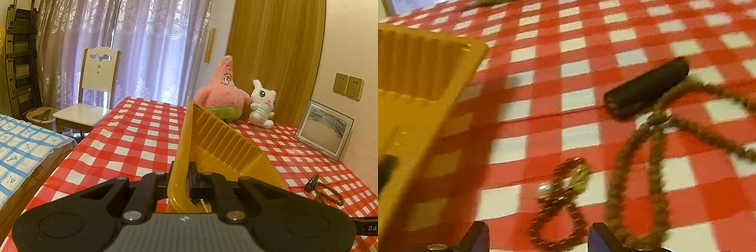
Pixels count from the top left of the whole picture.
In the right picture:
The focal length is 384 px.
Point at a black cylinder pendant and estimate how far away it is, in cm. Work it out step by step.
Pixel: (645, 88)
Edge pixels: (641, 74), (655, 102)
Size in the image = √((655 - 641)² + (102 - 74)²) = 31 px
True size ≈ 2.4 cm
Depth = focal length · true size / size in the image = 384 · 2.4 / 31 = 29.7 cm
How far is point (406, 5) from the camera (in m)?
1.557
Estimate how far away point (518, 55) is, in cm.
41.8
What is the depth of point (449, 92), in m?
0.284
